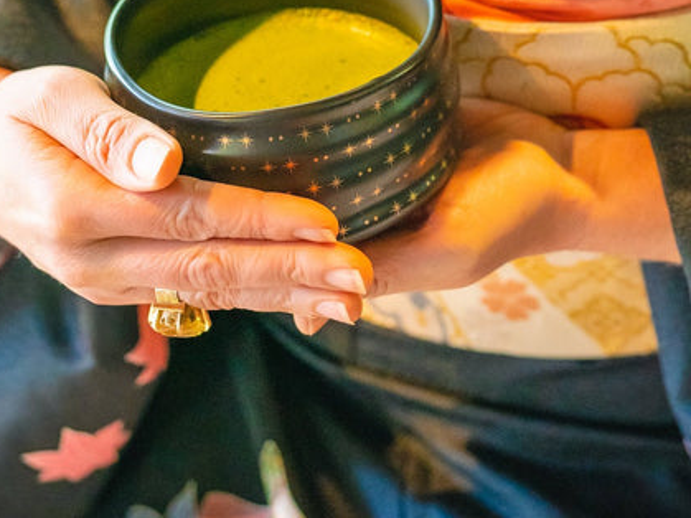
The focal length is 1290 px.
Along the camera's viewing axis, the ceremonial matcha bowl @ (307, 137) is 39 cm out.
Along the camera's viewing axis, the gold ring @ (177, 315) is 46 cm out.
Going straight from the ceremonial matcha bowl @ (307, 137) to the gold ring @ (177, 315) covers 10 cm.
